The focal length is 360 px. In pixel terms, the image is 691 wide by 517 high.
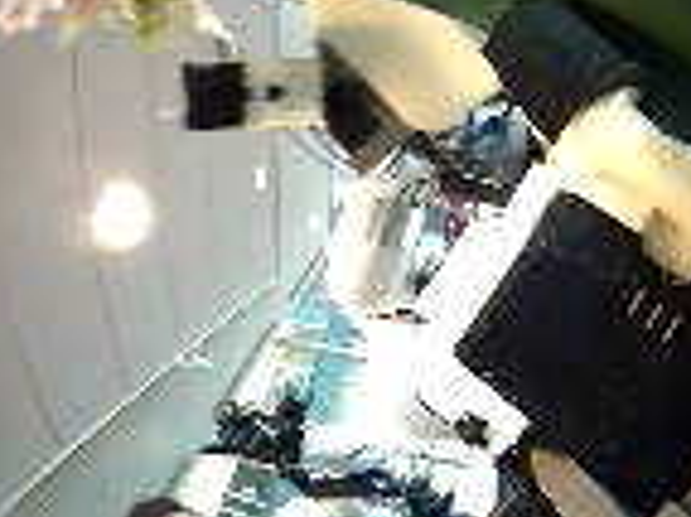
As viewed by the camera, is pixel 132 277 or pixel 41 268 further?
pixel 132 277

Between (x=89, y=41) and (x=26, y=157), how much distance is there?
2.411 ft

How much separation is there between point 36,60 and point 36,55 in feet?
0.085

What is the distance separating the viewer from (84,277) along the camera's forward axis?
1.640m

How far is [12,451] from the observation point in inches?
43.96

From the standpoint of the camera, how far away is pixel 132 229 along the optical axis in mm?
1970

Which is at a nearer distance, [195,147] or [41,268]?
[41,268]

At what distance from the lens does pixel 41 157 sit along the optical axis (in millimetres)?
1362

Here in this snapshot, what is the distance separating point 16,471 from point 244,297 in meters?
2.311

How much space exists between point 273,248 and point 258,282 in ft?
1.424

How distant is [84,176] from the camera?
1.619 metres

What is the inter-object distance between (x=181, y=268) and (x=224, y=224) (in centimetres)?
61.2

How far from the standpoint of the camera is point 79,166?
62.35 inches

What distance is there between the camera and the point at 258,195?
341.4cm

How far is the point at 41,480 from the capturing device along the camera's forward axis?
123.4cm

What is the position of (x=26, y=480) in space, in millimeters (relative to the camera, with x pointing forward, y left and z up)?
(1152, 1538, -1017)

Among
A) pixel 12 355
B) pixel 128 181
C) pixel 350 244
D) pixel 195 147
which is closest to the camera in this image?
pixel 350 244

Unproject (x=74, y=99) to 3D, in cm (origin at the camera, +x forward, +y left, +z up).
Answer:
(150.4, 133.0, 85.8)

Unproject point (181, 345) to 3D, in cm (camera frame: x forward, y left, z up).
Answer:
(243.1, 118.4, -60.6)

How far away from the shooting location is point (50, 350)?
141.4 cm

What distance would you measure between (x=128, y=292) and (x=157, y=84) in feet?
4.326

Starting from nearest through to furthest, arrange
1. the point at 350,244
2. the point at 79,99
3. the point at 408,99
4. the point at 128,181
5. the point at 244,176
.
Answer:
the point at 408,99 → the point at 350,244 → the point at 79,99 → the point at 128,181 → the point at 244,176

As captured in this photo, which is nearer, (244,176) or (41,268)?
(41,268)
